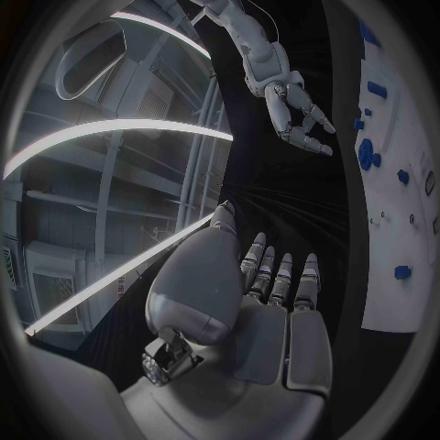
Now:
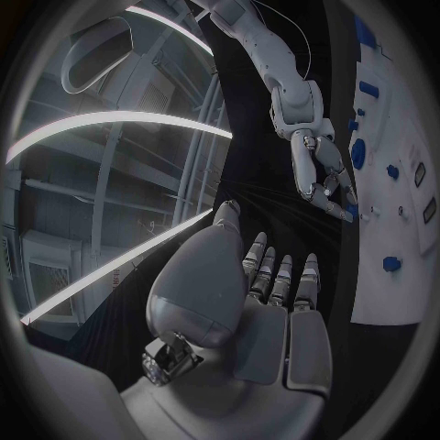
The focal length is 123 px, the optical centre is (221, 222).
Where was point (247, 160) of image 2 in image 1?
[248, 162]
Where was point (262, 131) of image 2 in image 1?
[263, 132]
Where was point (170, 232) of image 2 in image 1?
[173, 237]
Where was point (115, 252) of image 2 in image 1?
[119, 260]
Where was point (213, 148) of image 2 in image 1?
[213, 151]
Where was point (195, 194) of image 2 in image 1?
[198, 198]
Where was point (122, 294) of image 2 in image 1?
[127, 303]
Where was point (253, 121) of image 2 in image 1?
[253, 122]
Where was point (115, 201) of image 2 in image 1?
[117, 209]
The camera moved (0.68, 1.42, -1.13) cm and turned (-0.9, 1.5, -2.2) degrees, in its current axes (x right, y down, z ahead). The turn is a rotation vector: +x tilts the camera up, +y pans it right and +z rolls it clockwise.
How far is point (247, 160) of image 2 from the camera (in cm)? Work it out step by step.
In image 1: (248, 162)
Lens distortion: too large to triangulate
Estimated depth ≈ 143.6 cm
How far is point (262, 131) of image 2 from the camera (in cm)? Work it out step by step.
In image 1: (263, 132)
Lens distortion: too large to triangulate
Estimated depth ≈ 126.2 cm
